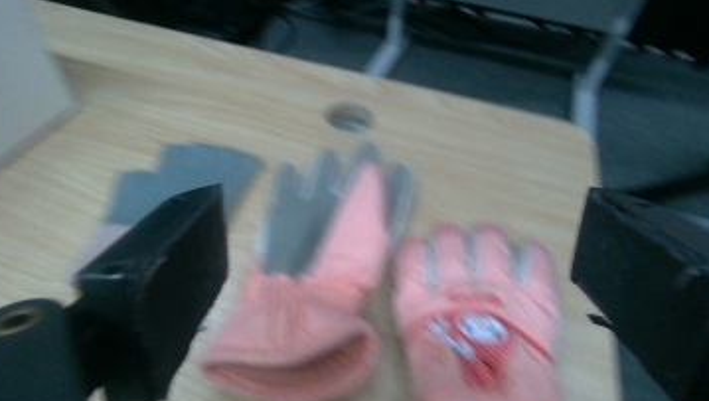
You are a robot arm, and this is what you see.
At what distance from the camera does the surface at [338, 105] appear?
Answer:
463 millimeters.
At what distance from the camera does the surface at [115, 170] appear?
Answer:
380 millimeters.
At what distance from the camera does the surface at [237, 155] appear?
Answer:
387 millimeters.
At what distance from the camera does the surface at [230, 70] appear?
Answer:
498 millimeters.
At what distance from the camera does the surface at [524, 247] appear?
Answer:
304 millimeters.
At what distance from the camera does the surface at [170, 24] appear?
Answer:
1628 millimeters.
